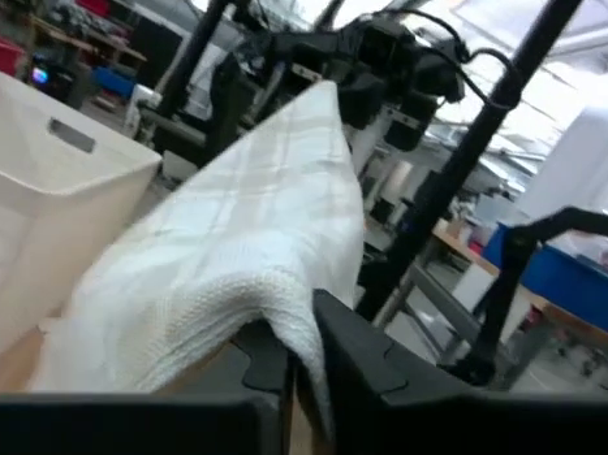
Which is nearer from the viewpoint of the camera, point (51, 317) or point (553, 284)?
point (51, 317)

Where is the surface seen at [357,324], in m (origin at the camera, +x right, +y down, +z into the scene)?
(0.010, 0.019, 0.084)

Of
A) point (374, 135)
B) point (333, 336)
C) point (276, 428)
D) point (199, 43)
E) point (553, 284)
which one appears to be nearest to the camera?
point (276, 428)

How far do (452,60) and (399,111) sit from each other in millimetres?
100

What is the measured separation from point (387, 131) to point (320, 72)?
114 mm

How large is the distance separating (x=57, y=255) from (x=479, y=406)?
458 mm

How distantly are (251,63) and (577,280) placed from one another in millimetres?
1770

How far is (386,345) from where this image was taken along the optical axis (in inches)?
2.92

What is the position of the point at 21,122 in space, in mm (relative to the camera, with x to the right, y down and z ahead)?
(-442, -165, 616)

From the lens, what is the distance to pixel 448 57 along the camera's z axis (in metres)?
0.516

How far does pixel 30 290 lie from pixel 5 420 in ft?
1.431

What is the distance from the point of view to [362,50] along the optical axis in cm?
49.4

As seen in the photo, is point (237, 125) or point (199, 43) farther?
point (199, 43)

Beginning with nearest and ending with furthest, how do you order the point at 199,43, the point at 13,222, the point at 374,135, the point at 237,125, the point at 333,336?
the point at 333,336, the point at 13,222, the point at 374,135, the point at 237,125, the point at 199,43

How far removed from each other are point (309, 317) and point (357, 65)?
45.8cm

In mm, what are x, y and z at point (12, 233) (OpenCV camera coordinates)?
(-235, 5, 316)

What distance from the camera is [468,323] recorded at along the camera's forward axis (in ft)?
7.687

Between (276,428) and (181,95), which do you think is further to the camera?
(181,95)

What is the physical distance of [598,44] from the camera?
370.9cm

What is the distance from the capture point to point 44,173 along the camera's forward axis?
63.2 cm

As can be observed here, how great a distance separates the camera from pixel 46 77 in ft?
13.102

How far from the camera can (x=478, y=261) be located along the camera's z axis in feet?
7.835

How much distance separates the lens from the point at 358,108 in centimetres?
47.6
